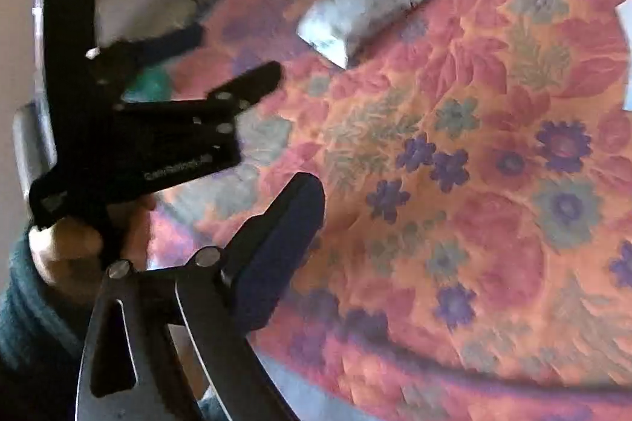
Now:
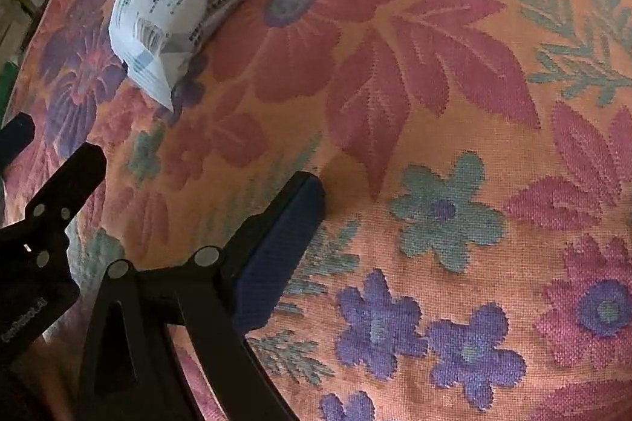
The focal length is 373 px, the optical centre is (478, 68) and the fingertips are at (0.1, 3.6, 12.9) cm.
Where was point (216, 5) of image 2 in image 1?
[373, 26]
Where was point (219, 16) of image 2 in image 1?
[374, 32]
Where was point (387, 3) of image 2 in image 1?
[456, 39]
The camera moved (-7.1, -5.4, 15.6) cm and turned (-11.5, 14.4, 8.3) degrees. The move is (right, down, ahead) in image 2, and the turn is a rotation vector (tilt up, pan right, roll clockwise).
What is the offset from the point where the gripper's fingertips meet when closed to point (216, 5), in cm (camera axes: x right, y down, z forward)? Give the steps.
Match in image 1: (373, 26)
Lens distortion: too large to triangulate
Depth by eye ≈ 13.5 cm
Right of the camera ≈ -11.7 cm
Down from the camera ≈ -2.8 cm
From the fingertips = (right, down, depth) - fingertips = (-11.7, -2.8, 13.5) - (0.1, 3.6, 12.9) = (-11.8, -6.4, 0.6) cm
If I closed now, would that point be between the fingertips? no
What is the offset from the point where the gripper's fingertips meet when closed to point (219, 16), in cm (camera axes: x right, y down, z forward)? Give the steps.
Match in image 1: (374, 32)
Lens distortion: too large to triangulate
Depth by eye ≈ 13.9 cm
Right of the camera ≈ -11.8 cm
Down from the camera ≈ -2.4 cm
From the fingertips = (right, down, depth) - fingertips = (-11.8, -2.4, 13.9) - (0.1, 3.6, 12.9) = (-11.9, -6.0, 1.0) cm
If I closed now, would that point be between the fingertips? no
